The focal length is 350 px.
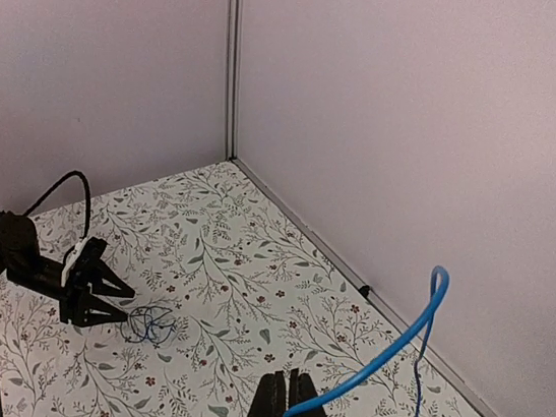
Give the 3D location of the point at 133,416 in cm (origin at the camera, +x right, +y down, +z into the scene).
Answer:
(-21.9, 31.4, 42.9)

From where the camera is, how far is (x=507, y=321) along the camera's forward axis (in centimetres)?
41.8

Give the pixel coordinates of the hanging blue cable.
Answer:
(403,344)

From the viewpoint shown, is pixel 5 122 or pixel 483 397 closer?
pixel 483 397

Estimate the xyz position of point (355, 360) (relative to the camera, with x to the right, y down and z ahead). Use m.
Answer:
(0.131, 0.259, 0.543)

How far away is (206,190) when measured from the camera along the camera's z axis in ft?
2.98

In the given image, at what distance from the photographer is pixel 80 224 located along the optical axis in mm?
761

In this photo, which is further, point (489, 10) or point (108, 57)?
point (108, 57)

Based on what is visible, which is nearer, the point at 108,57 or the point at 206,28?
the point at 108,57

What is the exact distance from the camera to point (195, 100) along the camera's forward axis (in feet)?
3.07

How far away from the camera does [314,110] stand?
2.268ft

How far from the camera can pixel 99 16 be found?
0.66 metres

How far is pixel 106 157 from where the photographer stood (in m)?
0.88

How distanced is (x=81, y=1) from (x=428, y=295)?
0.96 metres

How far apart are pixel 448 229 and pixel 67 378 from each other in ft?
2.17

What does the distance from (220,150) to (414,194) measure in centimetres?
69.8

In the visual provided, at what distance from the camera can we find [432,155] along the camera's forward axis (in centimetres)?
47.9

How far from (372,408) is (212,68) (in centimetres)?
89.5
